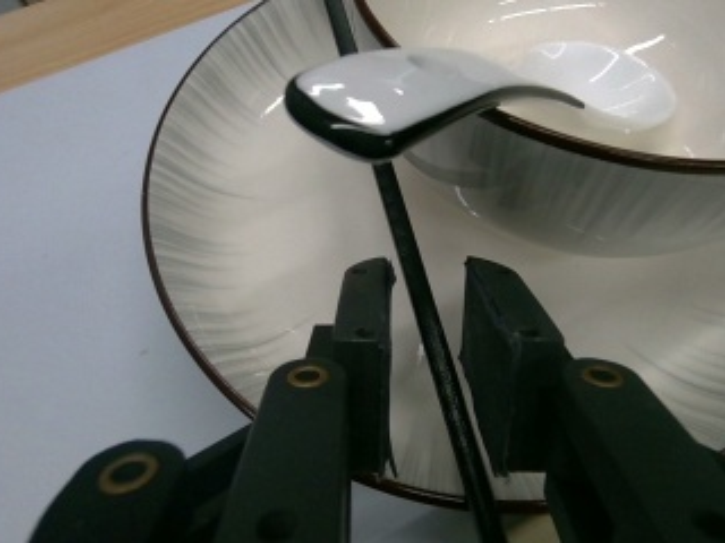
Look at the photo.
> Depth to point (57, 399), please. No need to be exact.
14 cm.
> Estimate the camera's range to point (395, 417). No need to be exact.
11 cm.
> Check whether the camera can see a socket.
No.
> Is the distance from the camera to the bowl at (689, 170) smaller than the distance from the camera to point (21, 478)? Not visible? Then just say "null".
Yes.
